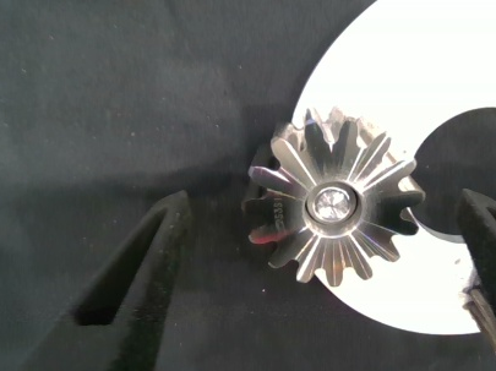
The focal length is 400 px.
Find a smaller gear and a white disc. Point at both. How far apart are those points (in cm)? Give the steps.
Smaller gear: at (332, 209), depth ≈ 11.3 cm
White disc: at (421, 63), depth ≈ 12.4 cm
Offset in the image plane ≈ 5.5 cm
Depth offset = 12.4 - 11.3 = 1.1 cm
Straight-line distance = √(offset in the image plane² + depth offset²) = √(5.5² + 1.1²) = 5.6 cm
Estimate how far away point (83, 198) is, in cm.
15.2
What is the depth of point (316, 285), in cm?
16.8
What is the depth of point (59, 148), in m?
0.144
